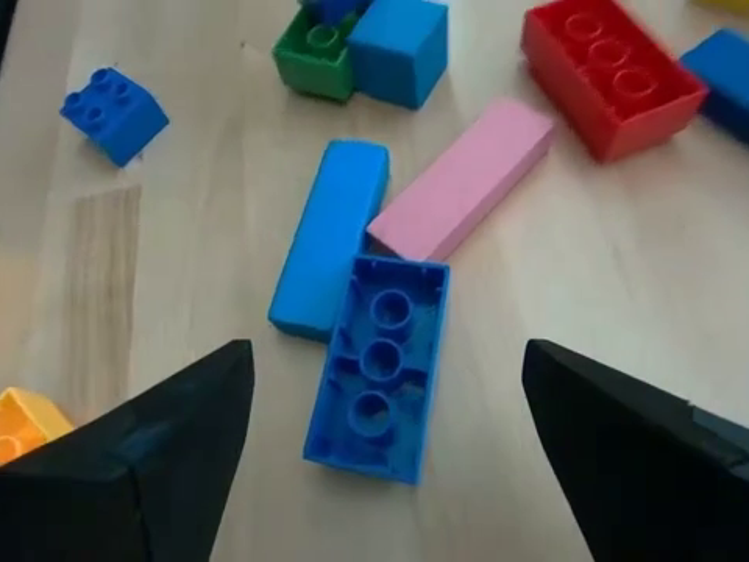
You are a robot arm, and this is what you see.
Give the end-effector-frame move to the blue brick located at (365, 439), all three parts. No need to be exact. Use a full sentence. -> For the jaws to reach the blue brick located at (365, 439), they need to travel 4 millimeters to the left, 35 millimeters down and 20 millimeters forward.
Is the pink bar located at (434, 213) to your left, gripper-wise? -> No
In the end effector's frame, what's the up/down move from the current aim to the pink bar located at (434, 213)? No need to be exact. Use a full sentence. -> To line the gripper up with the pink bar located at (434, 213) in its own frame, it must move 16 millimeters up.
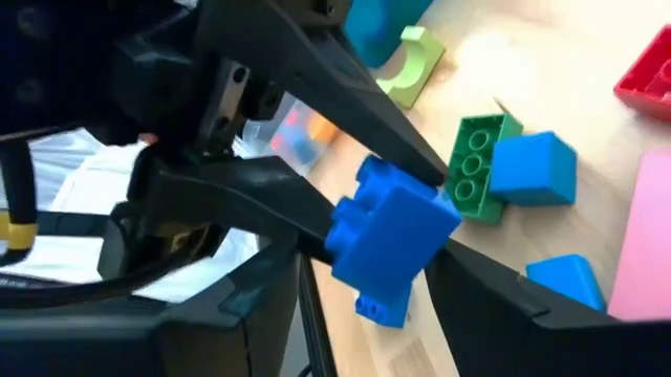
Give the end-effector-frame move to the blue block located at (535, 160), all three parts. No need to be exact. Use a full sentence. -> For the jaws to reach the blue block located at (535, 160), they need to travel 88 millimeters to the right, 10 millimeters up and 64 millimeters forward.
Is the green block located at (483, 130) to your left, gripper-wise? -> No
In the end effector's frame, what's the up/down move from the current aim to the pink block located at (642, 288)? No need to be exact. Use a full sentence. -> To line the gripper up with the pink block located at (642, 288) in its own frame, it must move 26 millimeters down.
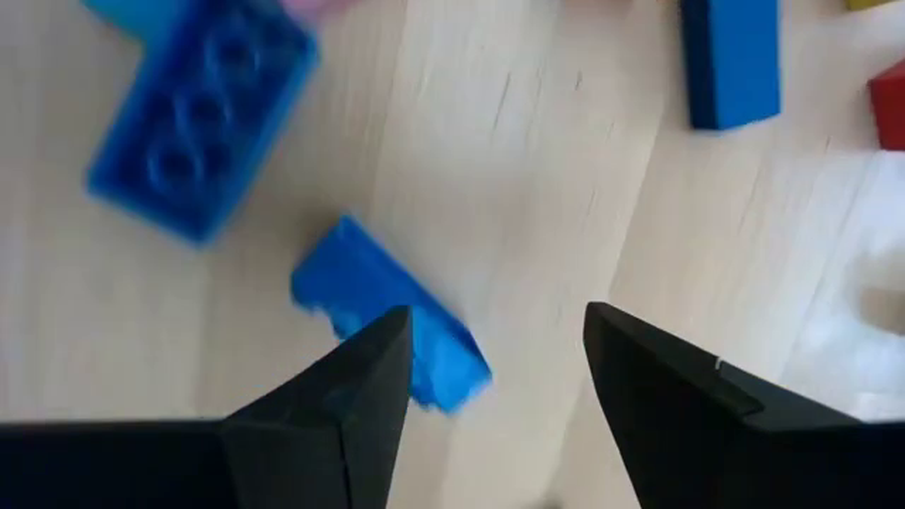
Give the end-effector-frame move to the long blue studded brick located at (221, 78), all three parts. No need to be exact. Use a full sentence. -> For the jaws to reach the long blue studded brick located at (221, 78), they need to travel 69 millimeters to the left, 57 millimeters up and 29 millimeters forward.
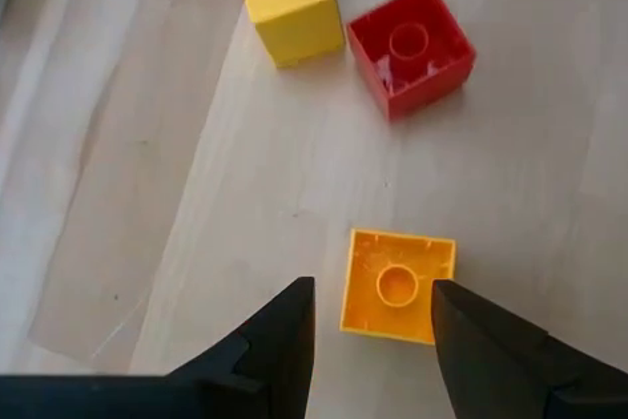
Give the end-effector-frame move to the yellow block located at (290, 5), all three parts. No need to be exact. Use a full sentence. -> For the jaws to reach the yellow block located at (290, 5), they need to travel 21 millimeters to the left, 75 millimeters up and 59 millimeters forward.
